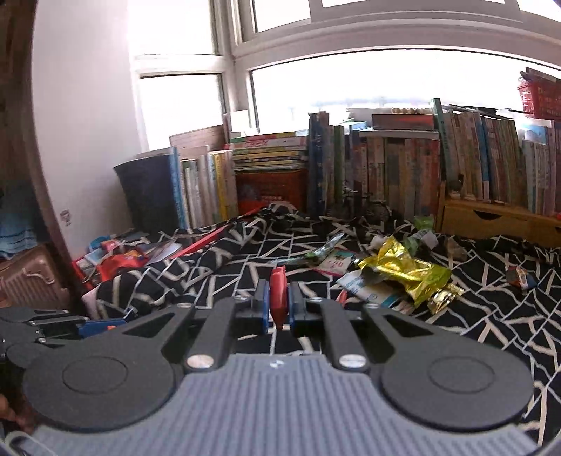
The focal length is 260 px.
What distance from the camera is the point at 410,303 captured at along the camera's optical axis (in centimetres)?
35.4

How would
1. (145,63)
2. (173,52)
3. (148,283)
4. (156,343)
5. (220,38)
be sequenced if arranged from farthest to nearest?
(220,38) → (173,52) → (145,63) → (148,283) → (156,343)

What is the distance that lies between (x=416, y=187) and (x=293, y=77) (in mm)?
610

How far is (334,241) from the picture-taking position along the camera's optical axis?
20.48 inches

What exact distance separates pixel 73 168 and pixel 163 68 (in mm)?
443

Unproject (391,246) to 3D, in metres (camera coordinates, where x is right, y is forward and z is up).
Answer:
(0.215, 0.455, -0.044)

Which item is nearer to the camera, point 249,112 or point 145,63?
point 145,63

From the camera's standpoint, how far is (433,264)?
1.386ft

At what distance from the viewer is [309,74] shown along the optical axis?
0.840 m

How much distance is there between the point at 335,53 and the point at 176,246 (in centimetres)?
77.3

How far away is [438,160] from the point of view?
0.521 metres

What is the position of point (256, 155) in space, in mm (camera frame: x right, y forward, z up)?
(-61, 759, 203)

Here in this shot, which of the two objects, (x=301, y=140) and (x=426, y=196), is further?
(x=301, y=140)

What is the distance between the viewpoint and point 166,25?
67.4cm

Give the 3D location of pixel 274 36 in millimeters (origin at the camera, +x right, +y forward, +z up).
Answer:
(-9, 777, 682)

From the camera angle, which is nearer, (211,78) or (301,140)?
(301,140)

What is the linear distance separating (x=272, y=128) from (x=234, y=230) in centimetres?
59.1

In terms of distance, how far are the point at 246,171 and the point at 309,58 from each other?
1.577 feet

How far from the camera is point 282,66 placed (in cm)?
87.3

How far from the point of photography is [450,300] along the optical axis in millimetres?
346

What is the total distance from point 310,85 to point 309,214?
494 millimetres

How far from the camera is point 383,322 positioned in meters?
0.073

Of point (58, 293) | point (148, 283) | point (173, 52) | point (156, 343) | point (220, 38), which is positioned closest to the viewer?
point (156, 343)
